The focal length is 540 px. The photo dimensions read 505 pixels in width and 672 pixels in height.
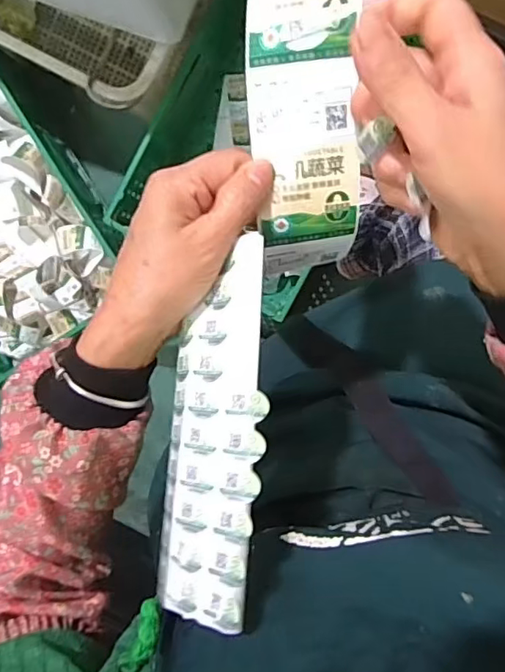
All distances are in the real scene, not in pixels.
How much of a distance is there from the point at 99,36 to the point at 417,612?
4.266ft

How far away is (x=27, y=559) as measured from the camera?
1.046 ft

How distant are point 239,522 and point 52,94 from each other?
3.811 feet

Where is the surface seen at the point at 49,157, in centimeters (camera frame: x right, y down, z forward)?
(-39.6, -34.8, 109.0)

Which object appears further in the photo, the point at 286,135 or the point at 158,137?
the point at 158,137

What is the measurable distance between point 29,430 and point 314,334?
0.37 m

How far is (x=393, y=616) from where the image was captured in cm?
26.8

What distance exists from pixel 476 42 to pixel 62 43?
1199 mm

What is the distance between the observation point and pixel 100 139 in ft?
4.34

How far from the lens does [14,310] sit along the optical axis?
114.0 cm

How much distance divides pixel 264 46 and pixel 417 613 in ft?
0.97

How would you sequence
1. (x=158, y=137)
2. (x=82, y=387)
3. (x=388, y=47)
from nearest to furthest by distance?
(x=388, y=47) < (x=82, y=387) < (x=158, y=137)

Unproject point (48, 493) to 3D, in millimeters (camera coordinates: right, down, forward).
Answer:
(-118, 92, 311)

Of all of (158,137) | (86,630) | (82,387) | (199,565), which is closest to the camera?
(199,565)

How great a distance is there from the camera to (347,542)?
11.97 inches

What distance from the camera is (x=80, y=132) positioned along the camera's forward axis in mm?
1259

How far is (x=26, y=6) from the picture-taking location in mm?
1211

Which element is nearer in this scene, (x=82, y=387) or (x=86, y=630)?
(x=82, y=387)

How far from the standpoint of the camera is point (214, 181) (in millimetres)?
294

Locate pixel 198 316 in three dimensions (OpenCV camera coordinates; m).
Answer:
(-0.031, -0.011, 0.310)

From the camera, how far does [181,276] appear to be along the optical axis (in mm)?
289

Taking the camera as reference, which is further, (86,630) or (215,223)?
(86,630)

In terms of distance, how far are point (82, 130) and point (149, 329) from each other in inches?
44.09
